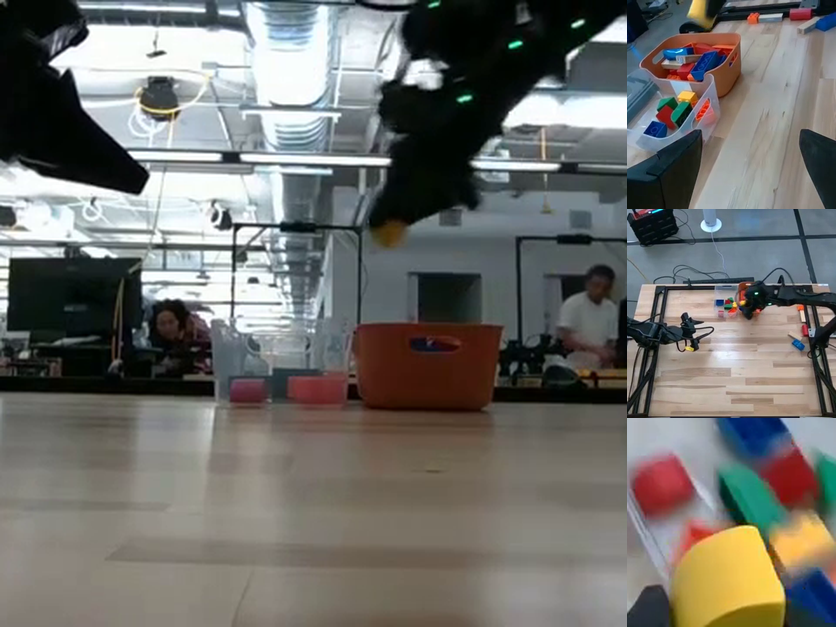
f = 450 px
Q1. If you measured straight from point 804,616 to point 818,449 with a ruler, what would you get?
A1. It's about 0.248 m.

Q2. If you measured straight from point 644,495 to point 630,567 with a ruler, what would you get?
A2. It's about 0.048 m.

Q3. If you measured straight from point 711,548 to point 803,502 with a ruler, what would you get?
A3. It's about 0.190 m.

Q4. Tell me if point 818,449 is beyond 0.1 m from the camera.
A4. Yes

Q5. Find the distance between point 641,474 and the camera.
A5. Depth: 0.291 m.

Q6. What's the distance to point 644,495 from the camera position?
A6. That's 0.291 m.

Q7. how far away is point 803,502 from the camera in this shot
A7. Maybe 0.284 m.

